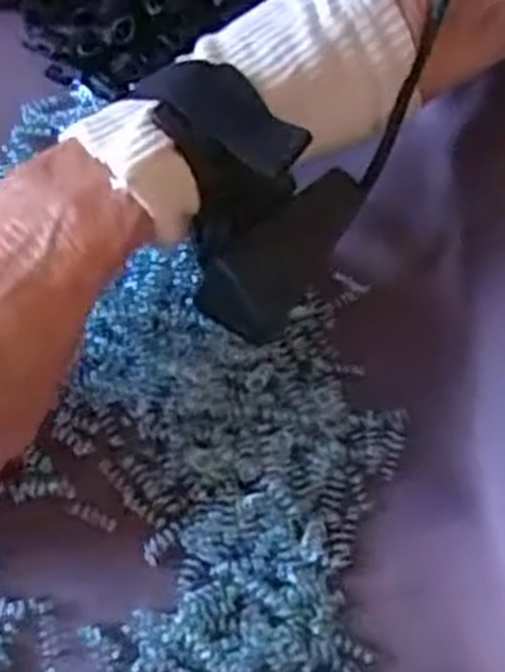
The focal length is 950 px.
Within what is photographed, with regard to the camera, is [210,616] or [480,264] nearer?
[210,616]

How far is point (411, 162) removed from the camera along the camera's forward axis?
424mm

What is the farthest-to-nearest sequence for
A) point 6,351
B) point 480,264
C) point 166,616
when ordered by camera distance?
point 480,264, point 166,616, point 6,351

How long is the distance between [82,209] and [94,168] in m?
0.018

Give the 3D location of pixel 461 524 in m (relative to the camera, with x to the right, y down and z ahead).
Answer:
(0.075, 0.066, 0.364)

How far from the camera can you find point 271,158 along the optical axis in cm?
30.3

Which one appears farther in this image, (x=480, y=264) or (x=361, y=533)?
(x=480, y=264)

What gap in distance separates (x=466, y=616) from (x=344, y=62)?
19.7 cm

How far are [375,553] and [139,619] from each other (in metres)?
0.087

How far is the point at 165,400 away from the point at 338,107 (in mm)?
126

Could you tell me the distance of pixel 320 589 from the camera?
0.348 metres

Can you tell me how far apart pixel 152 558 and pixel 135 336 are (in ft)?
0.260

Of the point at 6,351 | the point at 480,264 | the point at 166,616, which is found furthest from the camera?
the point at 480,264

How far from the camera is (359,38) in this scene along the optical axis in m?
0.338

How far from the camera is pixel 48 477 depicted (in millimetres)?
352

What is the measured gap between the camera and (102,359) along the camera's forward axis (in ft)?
1.198

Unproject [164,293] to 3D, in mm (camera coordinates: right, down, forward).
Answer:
(-34, -17, 368)

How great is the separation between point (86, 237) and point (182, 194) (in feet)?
0.127

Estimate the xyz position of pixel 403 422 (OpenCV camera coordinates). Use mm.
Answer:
(57, 31, 380)

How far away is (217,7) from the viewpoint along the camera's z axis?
1.428 ft

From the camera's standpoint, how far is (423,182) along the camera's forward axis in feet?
1.386

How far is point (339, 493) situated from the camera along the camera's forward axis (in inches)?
14.27
